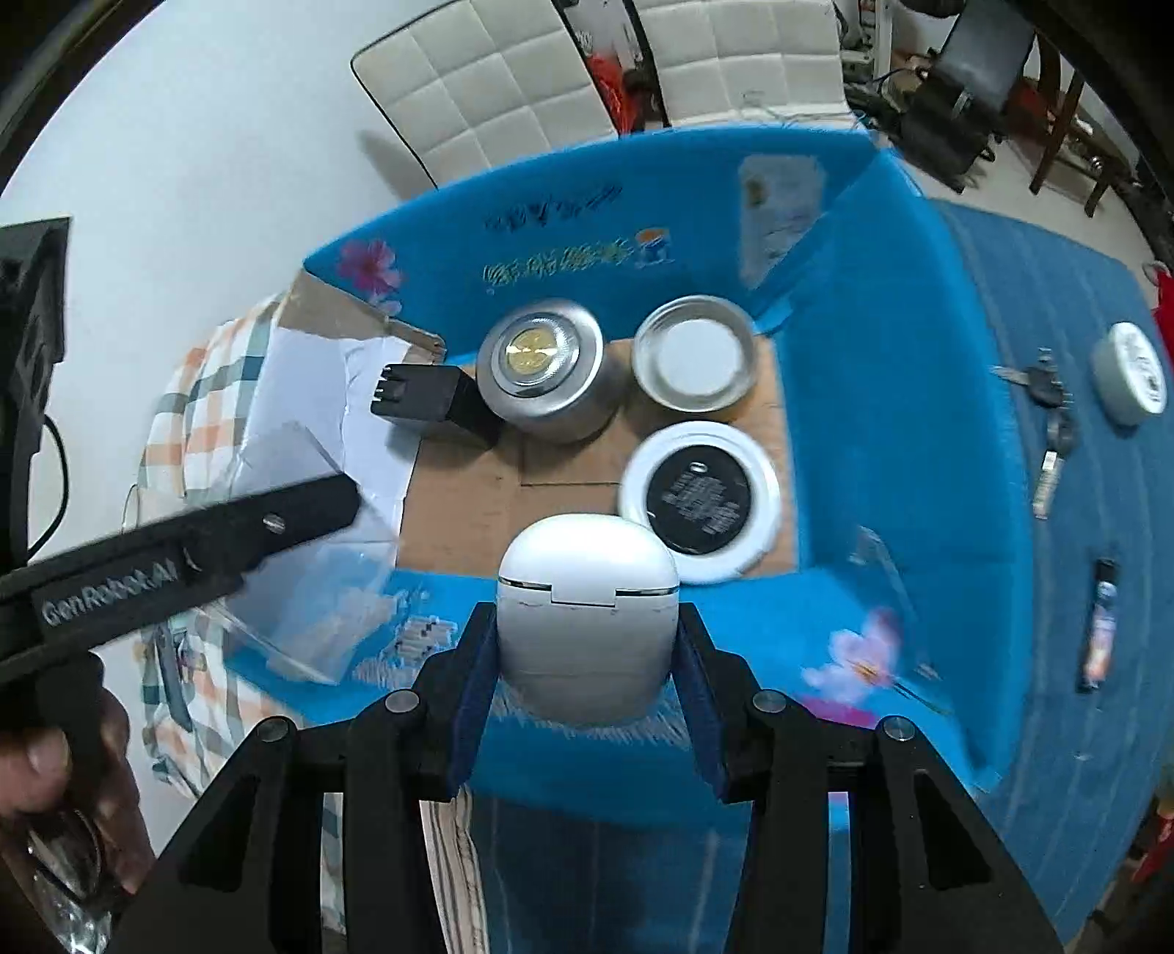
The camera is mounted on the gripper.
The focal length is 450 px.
Query: Not the length, the width: how wide is the white earbud case at (587,609)? Report lengths in centimeters.
Result: 4.2
Query: Looking at this photo, what's the depth of the silver lid at (693,359)? Report lengths in centimeters.
Result: 20.8
Query: Find the depth of the silver tin at (544,367). Report lengths in centimeters.
Result: 20.5
Query: Of the two, the white earbud case at (587,609) and the black label at (698,494), which is closest to the camera?
Result: white earbud case
Query: Which is farther from the spot the photo was taken from, the blue box at (910,410) or the black charger at (421,393)?
Result: black charger
